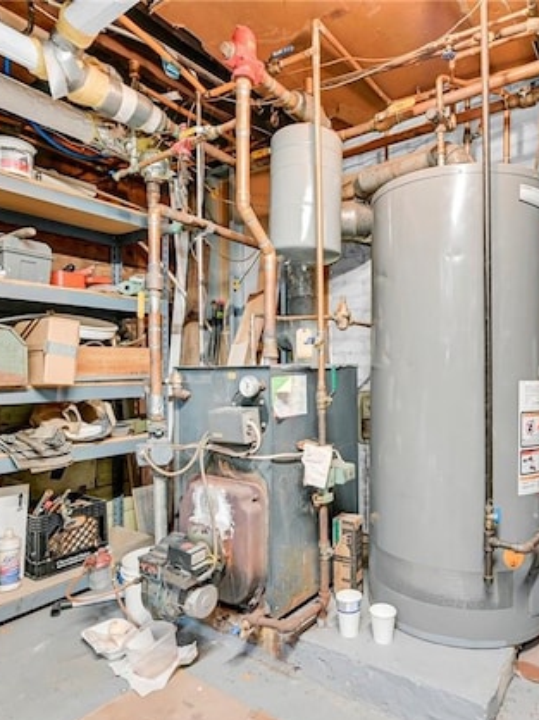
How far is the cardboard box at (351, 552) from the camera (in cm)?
201.6
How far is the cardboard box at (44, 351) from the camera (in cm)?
198.3
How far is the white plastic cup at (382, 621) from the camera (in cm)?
166.4
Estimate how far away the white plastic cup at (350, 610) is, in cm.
172.1
